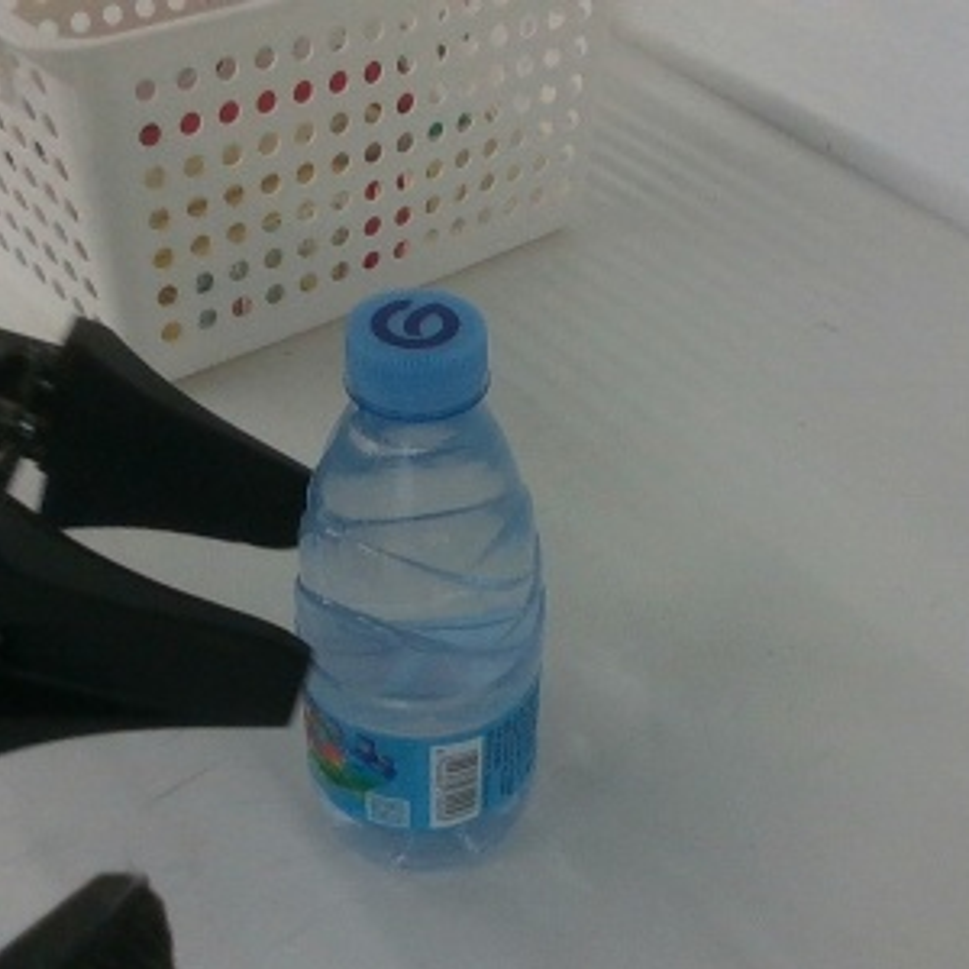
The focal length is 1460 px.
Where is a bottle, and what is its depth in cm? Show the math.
Location: (421, 583)
Edges: (295, 579), (541, 579)
Apparent size = 541 - 295 = 246 px
Actual size ≈ 5.8 cm
Depth = focal length × actual size / apparent size = 1460 × 5.8 / 246 = 34.4 cm
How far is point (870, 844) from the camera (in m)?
0.435
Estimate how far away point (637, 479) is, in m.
0.559
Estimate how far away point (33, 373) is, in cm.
35.3
